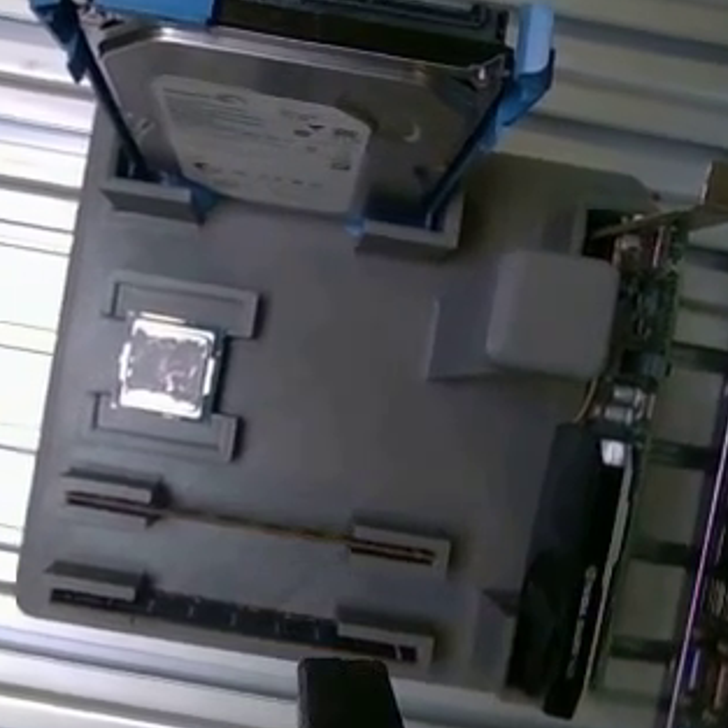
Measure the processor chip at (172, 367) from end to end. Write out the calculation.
Real size ≈ 3.6 cm
Edges: (119, 357), (215, 376)
Apparent size = √((215 − 119)² + (376 − 357)²) = 98 px
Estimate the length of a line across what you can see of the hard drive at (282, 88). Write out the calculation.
Real size ≈ 11.0 cm
Edges: (63, 45), (501, 132)
Apparent size = √((501 − 63)² + (132 − 45)²) = 447 px
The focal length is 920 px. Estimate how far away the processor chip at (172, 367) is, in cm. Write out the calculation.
Distance = focal length × real size ÷ apparent size = 920 × 3.6 ÷ 98 = 33.8 cm
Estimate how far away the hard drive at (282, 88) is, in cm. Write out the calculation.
Distance = focal length × real size ÷ apparent size = 920 × 11.0 ÷ 447 = 22.6 cm
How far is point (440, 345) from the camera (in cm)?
33.6
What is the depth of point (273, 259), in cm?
35.0
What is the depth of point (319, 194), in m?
0.316
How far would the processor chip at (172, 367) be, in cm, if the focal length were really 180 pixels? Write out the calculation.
Distance = focal length × real size ÷ apparent size = 180 × 3.6 ÷ 98 = 6.6 cm
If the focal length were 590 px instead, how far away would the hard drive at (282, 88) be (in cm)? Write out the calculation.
Distance = focal length × real size ÷ apparent size = 590 × 11.0 ÷ 447 = 14.5 cm
